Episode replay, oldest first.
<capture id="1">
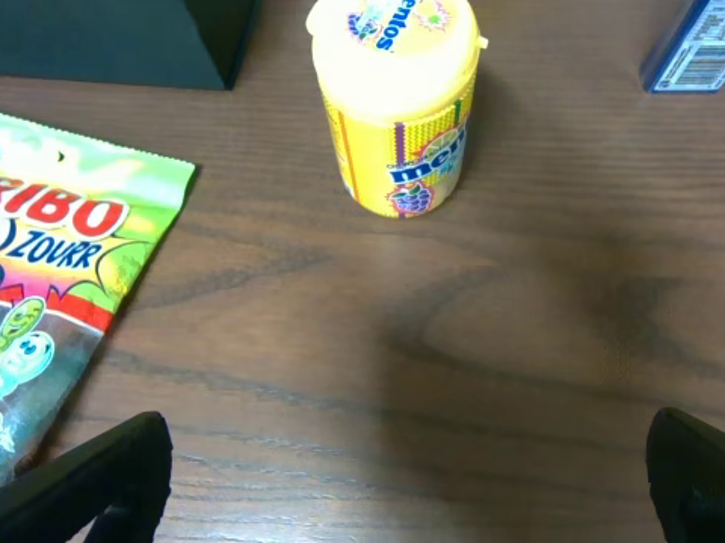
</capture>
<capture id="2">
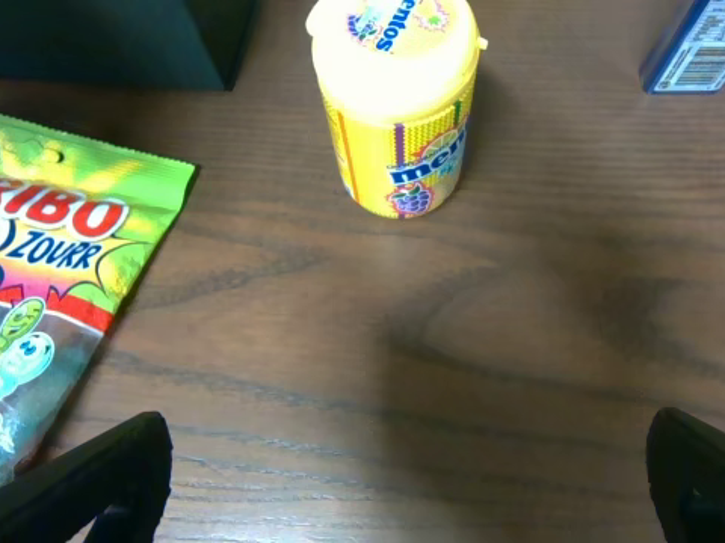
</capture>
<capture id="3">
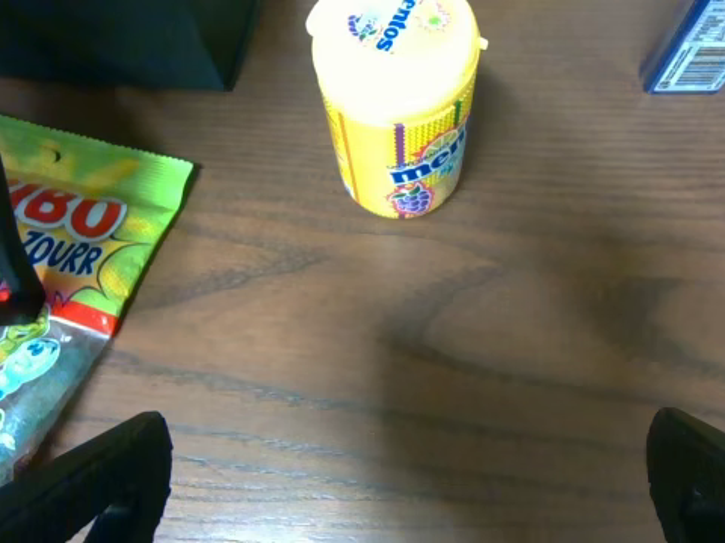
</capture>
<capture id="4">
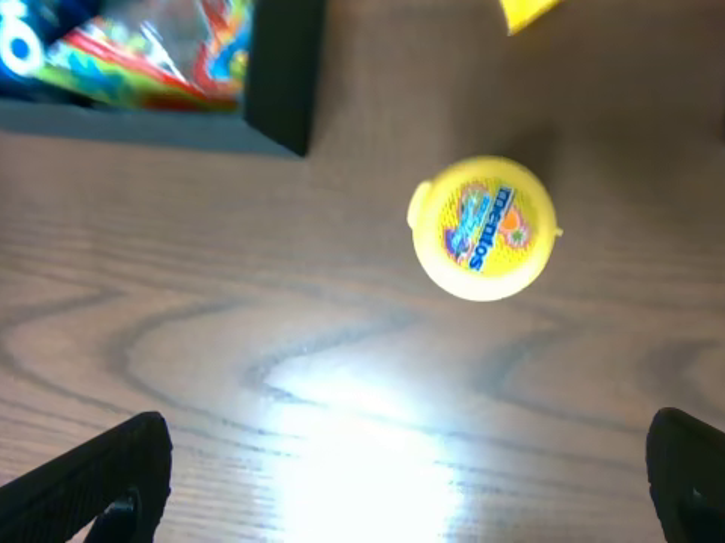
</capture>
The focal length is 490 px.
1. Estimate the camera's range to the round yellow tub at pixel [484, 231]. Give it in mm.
183 millimetres
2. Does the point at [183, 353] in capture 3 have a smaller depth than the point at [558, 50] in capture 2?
yes
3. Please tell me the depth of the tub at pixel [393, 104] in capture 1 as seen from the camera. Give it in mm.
155 millimetres
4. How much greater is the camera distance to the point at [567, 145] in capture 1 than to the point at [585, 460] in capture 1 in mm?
53 millimetres
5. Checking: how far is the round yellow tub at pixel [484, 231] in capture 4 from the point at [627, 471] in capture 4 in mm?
176 millimetres
